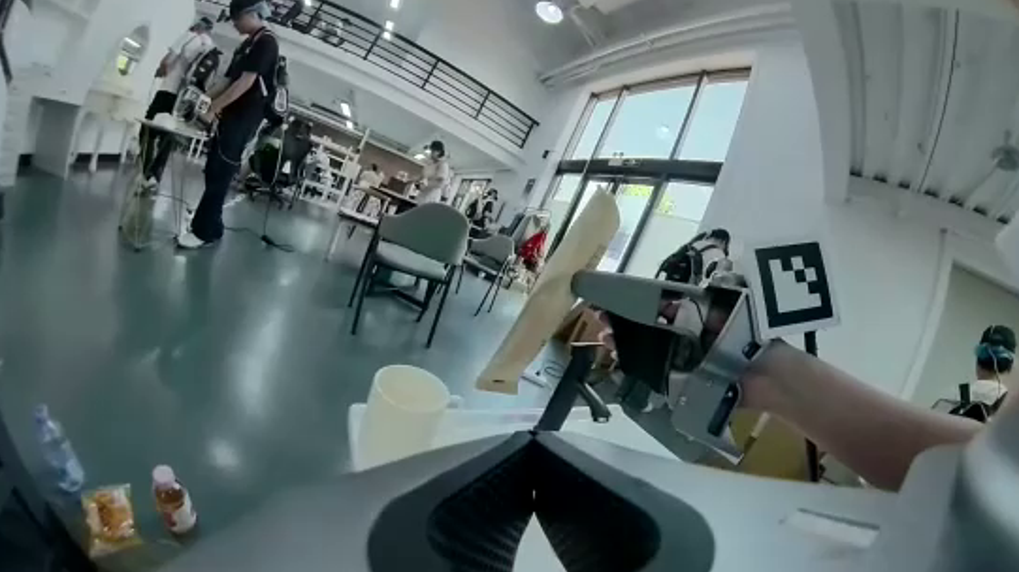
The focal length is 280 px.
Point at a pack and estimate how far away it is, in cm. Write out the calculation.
Location: (554, 286)
Endpoints: (496, 393), (612, 195)
Span in the image = sqrt((612 - 496)**2 + (393 - 195)**2) = 229 px
Physical span ~ 19.8 cm
Distance from the camera = focal length * physical span / span in the image = 280 * 19.8 / 229 = 24.2 cm
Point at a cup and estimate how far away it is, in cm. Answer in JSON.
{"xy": [405, 396], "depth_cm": 30.2}
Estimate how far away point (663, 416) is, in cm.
215.1
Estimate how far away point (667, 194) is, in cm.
357.9
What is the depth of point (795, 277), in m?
0.142
